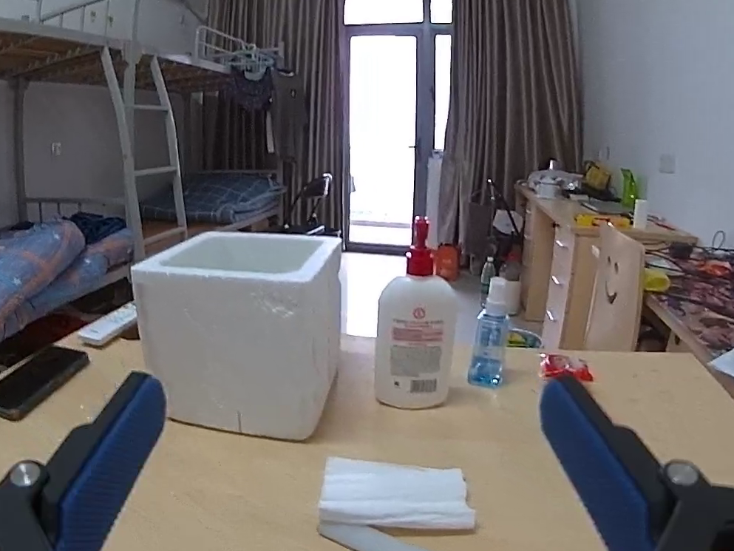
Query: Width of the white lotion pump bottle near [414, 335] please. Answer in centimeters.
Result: about 7.6 centimeters
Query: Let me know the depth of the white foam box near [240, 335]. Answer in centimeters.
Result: about 37.5 centimeters
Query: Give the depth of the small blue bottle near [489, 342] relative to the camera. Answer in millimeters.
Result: about 490 millimeters
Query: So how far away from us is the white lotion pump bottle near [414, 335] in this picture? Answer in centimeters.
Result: about 43.3 centimeters
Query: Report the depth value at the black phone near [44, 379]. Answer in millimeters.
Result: about 431 millimeters
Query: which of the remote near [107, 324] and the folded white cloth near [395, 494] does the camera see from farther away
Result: the remote
